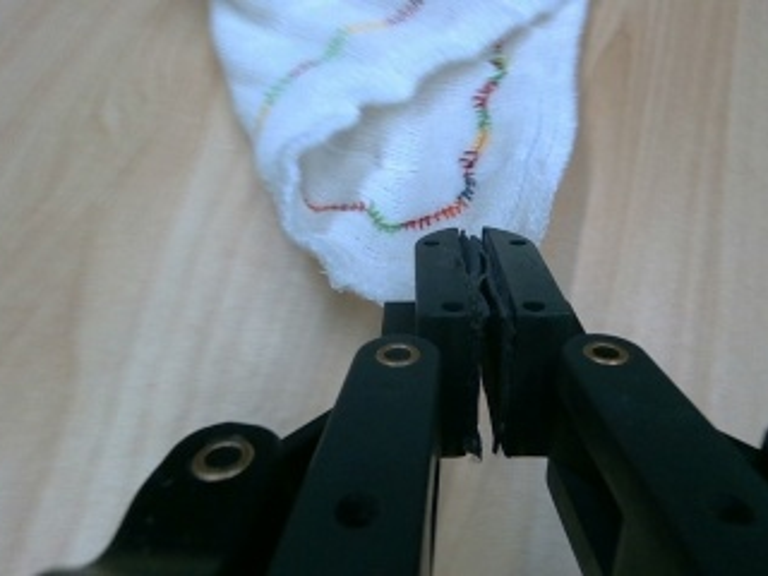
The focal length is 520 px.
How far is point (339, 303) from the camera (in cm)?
14.2
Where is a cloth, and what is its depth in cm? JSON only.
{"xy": [404, 99], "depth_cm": 14.9}
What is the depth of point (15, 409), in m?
0.131
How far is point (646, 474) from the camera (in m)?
0.054
